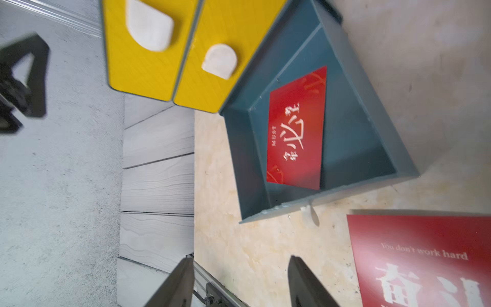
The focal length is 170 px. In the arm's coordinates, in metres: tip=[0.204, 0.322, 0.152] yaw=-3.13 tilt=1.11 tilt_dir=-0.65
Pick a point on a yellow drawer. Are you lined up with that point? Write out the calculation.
Yellow drawer: pixel (236, 22)
Where the gripper would land, going straight down: (361, 227)
Error right in the picture ≈ -0.052 m
Error up in the picture ≈ 0.188 m
Picture right, in the arm's axes = (cos(yaw), sin(yaw)) = (cos(-3.13), sin(-3.13)) = (-1.000, -0.012)
Picture up, in the arm's axes = (-sin(yaw), cos(yaw)) = (0.012, -1.000)
Move = error right · picture right + error up · picture up = -0.052 · (-1.000, -0.012) + 0.188 · (0.012, -1.000) = (0.054, -0.187) m
Goal = tip + move = (0.204, 0.322) + (0.054, -0.187) = (0.258, 0.135) m
Distance to move = √(0.054² + (-0.187)²) = 0.195 m
Lined up (within 0.02 m)? 0.195 ≥ 0.02, so no
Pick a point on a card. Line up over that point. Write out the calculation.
Card: pixel (297, 101)
Where the gripper would land, going straight down: (361, 227)
Error right in the picture ≈ -0.066 m
Error up in the picture ≈ 0.142 m
Picture right, in the arm's axes = (cos(yaw), sin(yaw)) = (cos(-3.13), sin(-3.13)) = (-1.000, -0.012)
Picture up, in the arm's axes = (-sin(yaw), cos(yaw)) = (0.012, -1.000)
Move = error right · picture right + error up · picture up = -0.066 · (-1.000, -0.012) + 0.142 · (0.012, -1.000) = (0.068, -0.141) m
Goal = tip + move = (0.204, 0.322) + (0.068, -0.141) = (0.272, 0.181) m
Distance to move = √(0.068² + (-0.141)²) = 0.157 m
Already lined up (within 0.02 m)? 0.157 ≥ 0.02, so no
